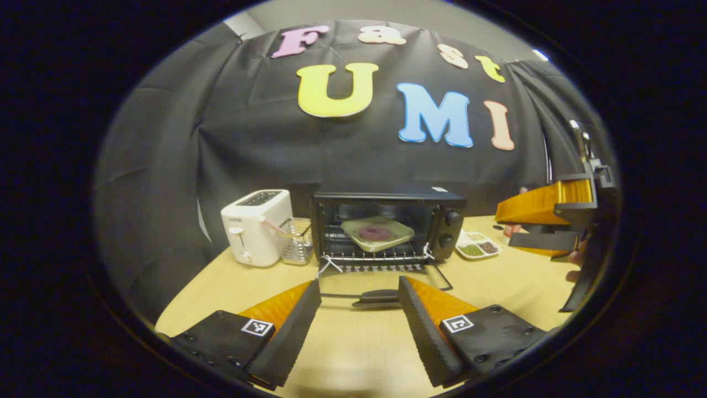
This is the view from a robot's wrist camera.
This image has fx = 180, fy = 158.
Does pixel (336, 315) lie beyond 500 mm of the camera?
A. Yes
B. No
B.
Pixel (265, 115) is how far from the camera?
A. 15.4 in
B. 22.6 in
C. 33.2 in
B.
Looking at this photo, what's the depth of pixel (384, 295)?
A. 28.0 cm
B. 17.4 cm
A.
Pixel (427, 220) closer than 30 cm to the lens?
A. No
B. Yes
A.
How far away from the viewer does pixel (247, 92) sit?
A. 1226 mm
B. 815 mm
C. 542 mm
C.
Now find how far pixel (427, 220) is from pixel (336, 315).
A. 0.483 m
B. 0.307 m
B.
